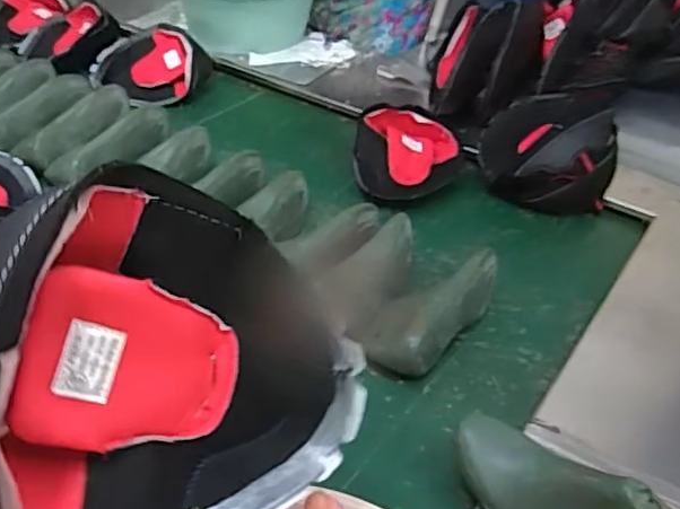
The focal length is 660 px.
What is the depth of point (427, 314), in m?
0.754
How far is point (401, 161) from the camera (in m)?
0.998
